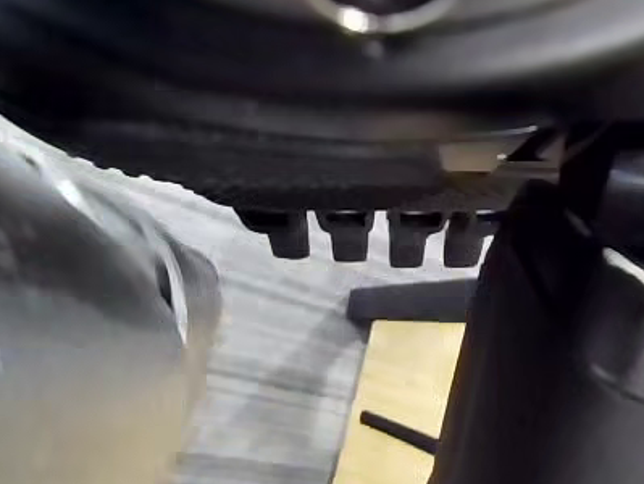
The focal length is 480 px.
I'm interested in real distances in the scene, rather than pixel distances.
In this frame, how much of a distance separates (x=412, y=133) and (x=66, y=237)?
4.06 inches

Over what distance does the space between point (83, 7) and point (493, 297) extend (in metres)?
0.053

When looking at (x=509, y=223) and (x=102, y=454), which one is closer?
(x=509, y=223)

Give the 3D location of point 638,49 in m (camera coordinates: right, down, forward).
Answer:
(0.027, -0.017, 0.041)

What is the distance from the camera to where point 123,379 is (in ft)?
0.442

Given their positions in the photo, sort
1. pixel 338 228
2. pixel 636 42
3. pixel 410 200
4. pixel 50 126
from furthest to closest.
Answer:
pixel 338 228, pixel 410 200, pixel 50 126, pixel 636 42

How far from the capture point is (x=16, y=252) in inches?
4.31

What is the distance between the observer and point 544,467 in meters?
0.048

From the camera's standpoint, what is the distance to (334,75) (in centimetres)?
4.8

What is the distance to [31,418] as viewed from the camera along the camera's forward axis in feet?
0.346

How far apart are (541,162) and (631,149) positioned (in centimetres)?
1.2

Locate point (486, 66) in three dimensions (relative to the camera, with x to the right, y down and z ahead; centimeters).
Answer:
(1.5, -1.6, 4.4)

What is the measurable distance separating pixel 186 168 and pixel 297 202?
25mm

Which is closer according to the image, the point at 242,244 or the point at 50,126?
the point at 50,126

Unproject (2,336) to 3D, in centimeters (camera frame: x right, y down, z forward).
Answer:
(-6.2, 1.9, 10.1)

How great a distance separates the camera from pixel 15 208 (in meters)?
0.115

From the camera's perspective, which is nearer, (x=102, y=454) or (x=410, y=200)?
(x=410, y=200)

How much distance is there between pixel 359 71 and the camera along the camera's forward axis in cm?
4.7

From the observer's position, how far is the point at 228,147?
0.202 feet

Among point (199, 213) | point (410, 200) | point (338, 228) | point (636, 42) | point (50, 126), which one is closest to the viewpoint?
point (636, 42)

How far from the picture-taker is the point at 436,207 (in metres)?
0.086

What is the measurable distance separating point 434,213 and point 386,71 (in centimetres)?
6.4

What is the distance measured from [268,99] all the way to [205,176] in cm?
2.7
